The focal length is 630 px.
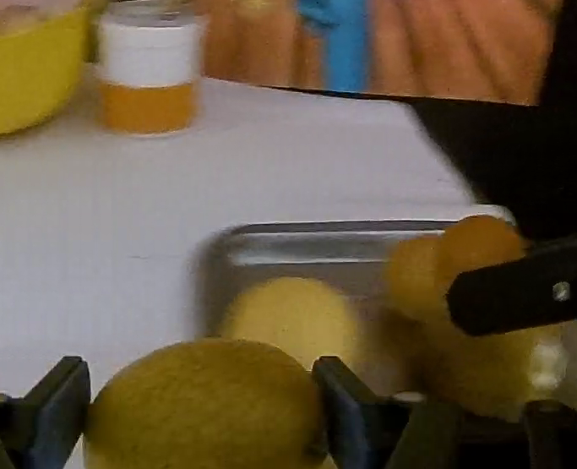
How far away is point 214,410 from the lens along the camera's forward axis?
0.390 ft

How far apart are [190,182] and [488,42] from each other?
619mm

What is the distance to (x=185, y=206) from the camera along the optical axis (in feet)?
1.299

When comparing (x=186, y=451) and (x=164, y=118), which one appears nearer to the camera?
(x=186, y=451)

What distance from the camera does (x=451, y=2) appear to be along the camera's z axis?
0.817m

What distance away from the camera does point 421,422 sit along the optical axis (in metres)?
0.093

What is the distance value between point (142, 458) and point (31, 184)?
0.326 metres

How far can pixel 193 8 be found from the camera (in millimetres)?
443

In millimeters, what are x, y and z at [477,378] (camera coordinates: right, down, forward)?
(78, 58, 244)

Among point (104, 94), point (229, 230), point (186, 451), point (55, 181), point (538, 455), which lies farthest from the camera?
point (104, 94)

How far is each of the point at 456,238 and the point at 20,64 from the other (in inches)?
13.17

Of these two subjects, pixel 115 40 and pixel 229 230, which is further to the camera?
pixel 115 40

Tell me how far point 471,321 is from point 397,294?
143 millimetres

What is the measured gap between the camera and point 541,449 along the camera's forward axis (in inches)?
3.26

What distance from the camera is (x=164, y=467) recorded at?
114 millimetres

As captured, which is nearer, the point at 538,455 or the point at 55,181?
the point at 538,455

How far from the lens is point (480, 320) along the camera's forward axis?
0.163 metres

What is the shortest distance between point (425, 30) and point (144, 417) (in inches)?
32.15

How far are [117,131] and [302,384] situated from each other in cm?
38.4

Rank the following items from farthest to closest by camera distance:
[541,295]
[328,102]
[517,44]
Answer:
[517,44] > [328,102] > [541,295]

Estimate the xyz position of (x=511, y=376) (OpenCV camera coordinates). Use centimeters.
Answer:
(9.1, 5.7, 23.8)

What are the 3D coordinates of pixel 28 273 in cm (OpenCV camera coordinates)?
(-14.1, 2.2, 31.9)

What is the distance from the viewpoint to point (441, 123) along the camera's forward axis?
922 mm
